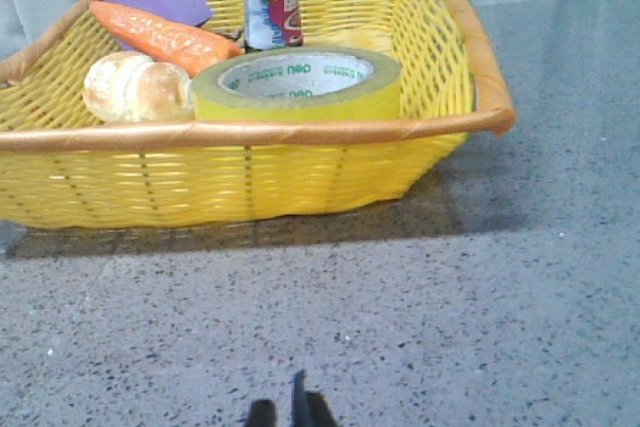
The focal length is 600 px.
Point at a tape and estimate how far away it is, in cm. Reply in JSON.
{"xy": [294, 84], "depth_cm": 36.3}
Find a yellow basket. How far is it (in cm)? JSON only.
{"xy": [6, 140], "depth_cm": 26.5}
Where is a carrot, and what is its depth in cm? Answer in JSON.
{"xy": [185, 45], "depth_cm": 42.7}
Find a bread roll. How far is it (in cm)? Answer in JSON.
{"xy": [128, 86], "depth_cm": 38.3}
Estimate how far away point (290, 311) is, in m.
0.24
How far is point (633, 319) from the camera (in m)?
0.22
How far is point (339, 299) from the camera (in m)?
0.24
